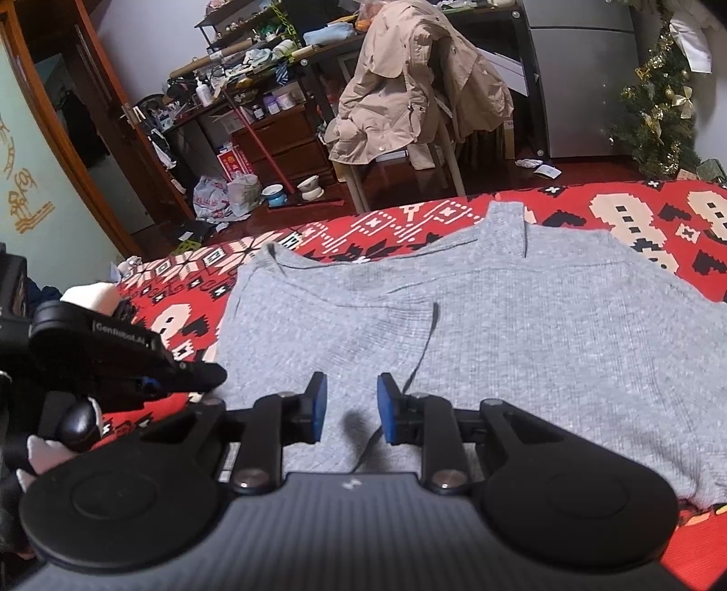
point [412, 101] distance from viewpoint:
76.4cm
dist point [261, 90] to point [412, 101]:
116.1cm
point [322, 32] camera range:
111.0cm
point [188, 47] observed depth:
160.4cm
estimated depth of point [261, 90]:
152.4cm
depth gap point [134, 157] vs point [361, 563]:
222.1cm
